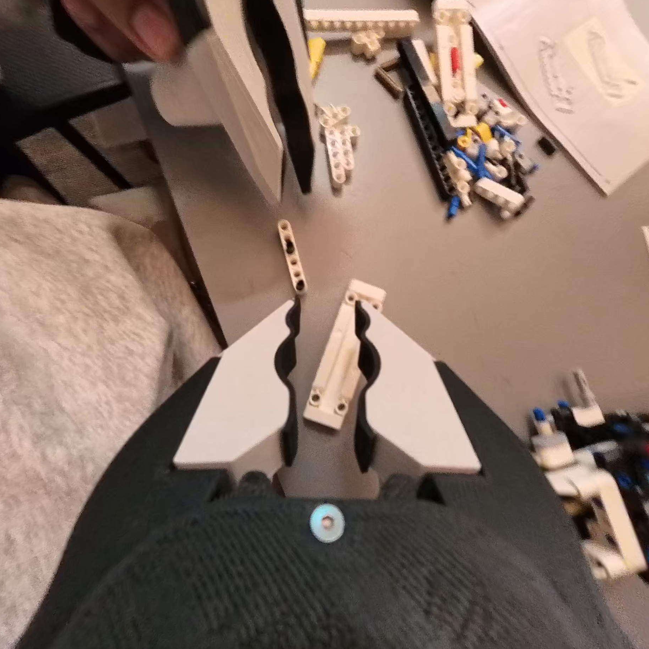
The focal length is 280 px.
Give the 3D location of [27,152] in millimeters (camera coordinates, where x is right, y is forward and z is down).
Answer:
(-926, 907, -535)

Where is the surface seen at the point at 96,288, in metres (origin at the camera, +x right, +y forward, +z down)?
(-0.117, 0.148, -0.018)

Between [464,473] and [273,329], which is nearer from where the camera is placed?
[464,473]

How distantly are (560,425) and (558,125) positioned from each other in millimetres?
214

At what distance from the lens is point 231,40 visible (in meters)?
0.11

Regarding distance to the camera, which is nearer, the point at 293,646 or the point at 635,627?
the point at 293,646

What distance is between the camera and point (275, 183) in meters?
0.14

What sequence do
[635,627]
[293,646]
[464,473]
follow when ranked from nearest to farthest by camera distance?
1. [293,646]
2. [464,473]
3. [635,627]

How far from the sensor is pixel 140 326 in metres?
0.15

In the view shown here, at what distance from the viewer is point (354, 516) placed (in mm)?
50

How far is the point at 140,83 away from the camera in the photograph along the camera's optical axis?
19.4 cm

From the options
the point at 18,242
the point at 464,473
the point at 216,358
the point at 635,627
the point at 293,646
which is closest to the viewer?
the point at 293,646

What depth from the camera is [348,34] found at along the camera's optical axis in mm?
211

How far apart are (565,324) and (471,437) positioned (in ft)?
0.58

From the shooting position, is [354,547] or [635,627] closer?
[354,547]

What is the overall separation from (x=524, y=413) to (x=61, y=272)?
10.79 inches

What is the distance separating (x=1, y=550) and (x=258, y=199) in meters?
0.20

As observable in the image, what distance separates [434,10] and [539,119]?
0.349ft

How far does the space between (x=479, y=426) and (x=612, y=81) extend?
12.48 inches

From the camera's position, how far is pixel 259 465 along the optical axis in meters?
0.07

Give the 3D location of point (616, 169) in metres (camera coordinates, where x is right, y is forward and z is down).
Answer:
(0.215, 0.207, -0.114)

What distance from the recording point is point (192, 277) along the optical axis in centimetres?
23.7

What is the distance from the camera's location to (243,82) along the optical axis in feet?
0.38
